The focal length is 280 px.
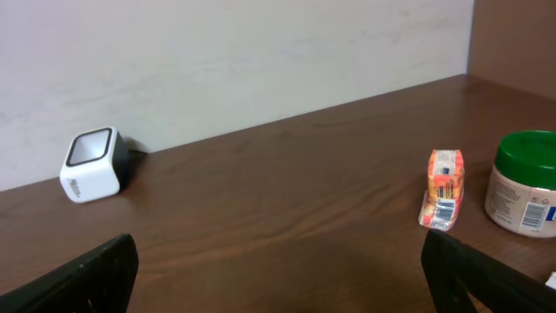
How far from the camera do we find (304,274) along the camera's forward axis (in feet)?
0.93

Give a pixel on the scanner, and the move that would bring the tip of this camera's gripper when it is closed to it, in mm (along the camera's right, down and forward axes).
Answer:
[91, 165], offset (-302, -18, 365)

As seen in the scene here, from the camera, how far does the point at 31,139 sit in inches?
21.71

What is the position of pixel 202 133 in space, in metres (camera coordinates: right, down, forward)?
(-0.157, -0.047, 0.609)

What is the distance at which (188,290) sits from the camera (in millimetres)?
291

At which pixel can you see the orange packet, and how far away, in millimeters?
(443,189), 269 millimeters

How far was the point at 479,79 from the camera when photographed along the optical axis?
0.62 meters

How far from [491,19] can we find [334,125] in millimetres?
393

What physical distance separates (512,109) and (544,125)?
66 millimetres

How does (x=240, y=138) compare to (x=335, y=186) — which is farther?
(x=240, y=138)

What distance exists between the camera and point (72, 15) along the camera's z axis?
472 mm

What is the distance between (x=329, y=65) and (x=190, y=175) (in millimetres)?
360

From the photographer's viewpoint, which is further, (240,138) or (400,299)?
(240,138)

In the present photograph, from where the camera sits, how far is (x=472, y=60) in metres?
0.63

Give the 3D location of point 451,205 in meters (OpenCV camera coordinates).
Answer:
(0.172, 0.049, 0.274)

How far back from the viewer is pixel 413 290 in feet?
0.81

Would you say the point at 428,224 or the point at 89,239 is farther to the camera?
the point at 89,239

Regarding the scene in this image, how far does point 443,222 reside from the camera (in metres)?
0.29

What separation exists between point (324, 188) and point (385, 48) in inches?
15.00
